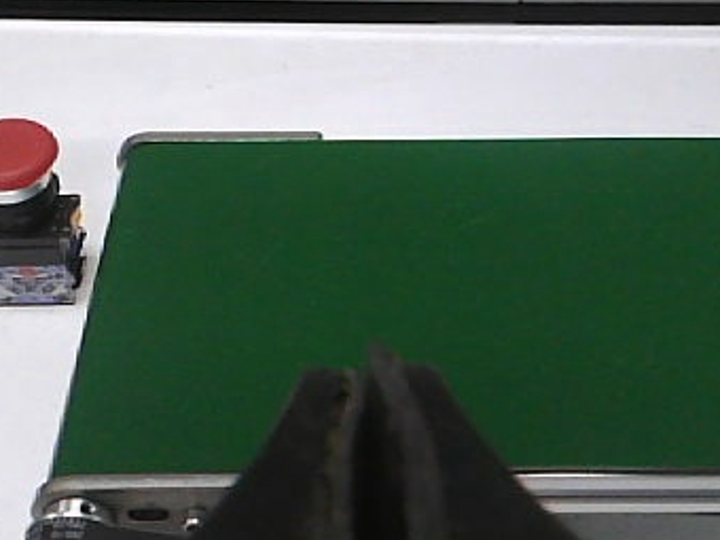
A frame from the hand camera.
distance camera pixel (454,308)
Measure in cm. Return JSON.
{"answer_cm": 34.8}
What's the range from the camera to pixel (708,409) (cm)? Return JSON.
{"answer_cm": 32.0}
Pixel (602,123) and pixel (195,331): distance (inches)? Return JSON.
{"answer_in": 10.7}
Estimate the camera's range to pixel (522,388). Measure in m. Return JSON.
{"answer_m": 0.326}
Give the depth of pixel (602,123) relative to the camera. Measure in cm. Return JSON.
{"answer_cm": 52.4}
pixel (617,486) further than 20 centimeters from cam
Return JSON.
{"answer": true}
